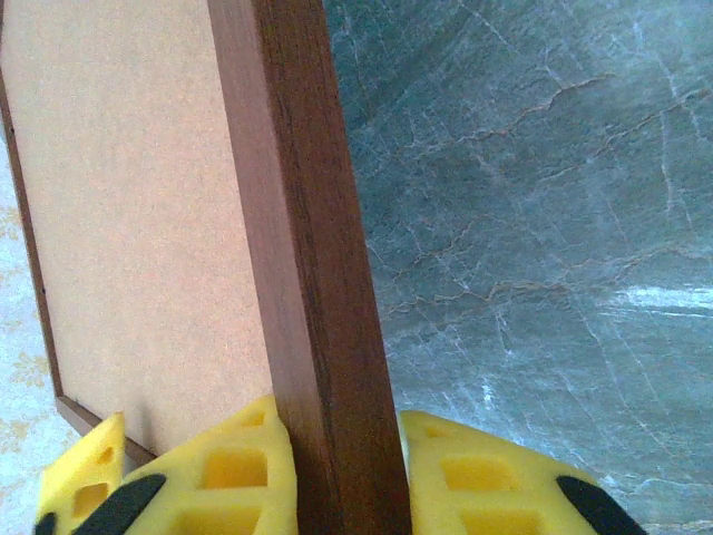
[request] Which of the spot at <660, 88> and the spot at <111, 84> is the camera farther from?
[reply] the spot at <111, 84>
[request] whether the spot at <501, 174> is farther from the viewer than the spot at <279, 339>
(yes/no)
[reply] yes
[request] Give the depth of the spot at <114, 18> relative to the camera. Give it in mm. Roughly is fine. Write numbers in words.
[reply] one hundred fifty-five millimetres
[request] Pick the farther one: the spot at <120, 473> or the spot at <461, 64>.
[reply] the spot at <120, 473>
[request] From the spot at <501, 174>, how far is the spot at <279, 339>, in mm? Roughly is fine. Write numbers in words.
[reply] ninety-seven millimetres
